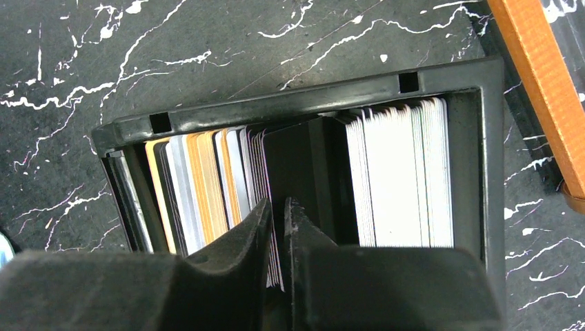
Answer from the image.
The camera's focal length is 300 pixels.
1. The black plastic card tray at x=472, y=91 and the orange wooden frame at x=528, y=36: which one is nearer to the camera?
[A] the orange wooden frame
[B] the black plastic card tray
B
